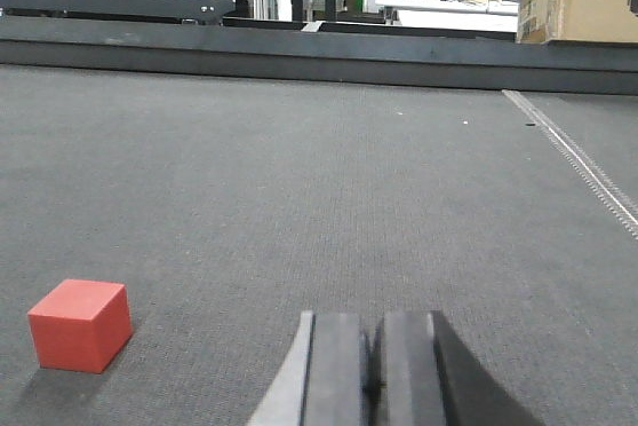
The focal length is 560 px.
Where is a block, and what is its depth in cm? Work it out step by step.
Position in the image: (79, 326)
Endpoints: (80, 279), (80, 371)
Apparent size = 371 − 279 = 92 px
True size ≈ 5.1 cm
Distance = focal length × true size / apparent size = 560 × 5.1 / 92 = 31.0 cm
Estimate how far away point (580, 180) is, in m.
0.601
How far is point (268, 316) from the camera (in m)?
0.361
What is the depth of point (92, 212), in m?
0.488
